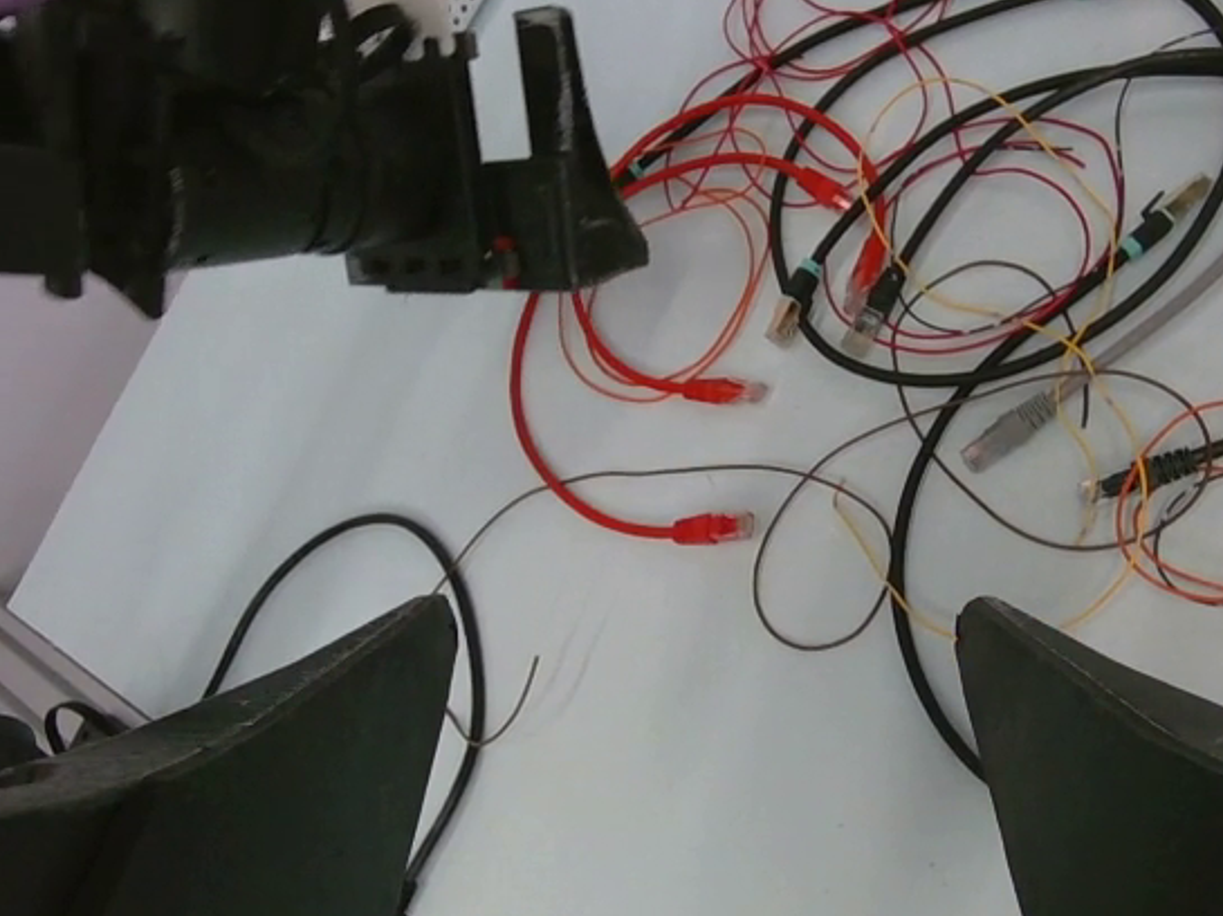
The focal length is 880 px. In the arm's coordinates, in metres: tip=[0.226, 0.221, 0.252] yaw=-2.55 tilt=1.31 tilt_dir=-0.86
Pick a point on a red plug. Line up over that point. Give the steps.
Red plug: at (707, 530)
Going straight down, the gripper lands at: (958, 762)
Offset right in the image ≈ -0.100 m
Offset up in the image ≈ 0.108 m
Image right, in the arm's axes = (cos(yaw), sin(yaw)) = (cos(-2.55), sin(-2.55)) = (-0.830, -0.558)
Image up, in the arm's axes = (-sin(yaw), cos(yaw)) = (0.558, -0.830)
Move = offset right × image right + offset up × image up = -0.100 × (-0.830, -0.558) + 0.108 × (0.558, -0.830) = (0.143, -0.034) m
New position = tip + move = (0.226, 0.221) + (0.143, -0.034) = (0.369, 0.187) m
Distance to move = √(0.143² + (-0.034)²) = 0.147 m
Lined up before moving (within 0.02 m)? 0.147 ≥ 0.02, so no
